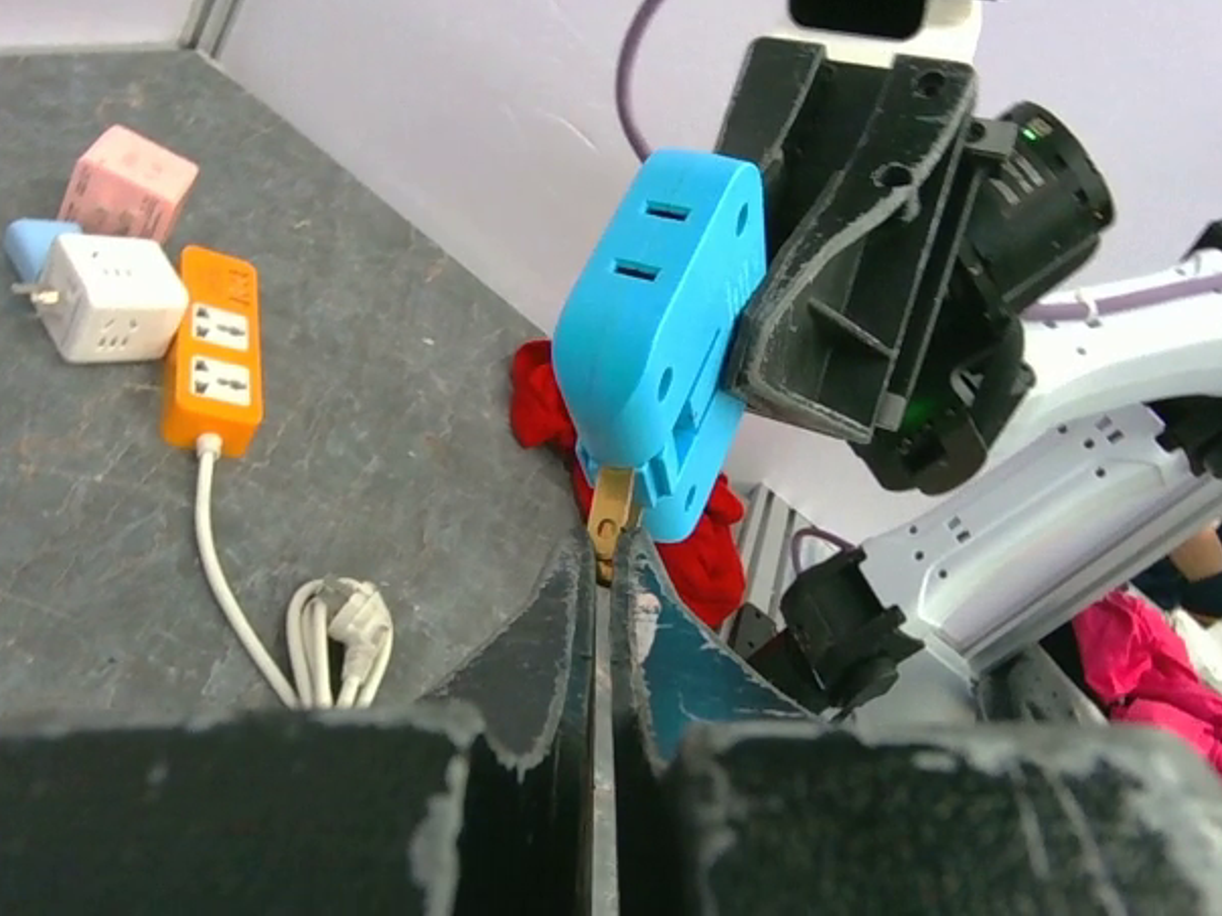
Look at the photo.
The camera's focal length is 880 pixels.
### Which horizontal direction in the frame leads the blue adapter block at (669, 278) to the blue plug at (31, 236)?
left

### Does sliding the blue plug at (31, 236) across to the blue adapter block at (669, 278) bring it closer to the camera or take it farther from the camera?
closer

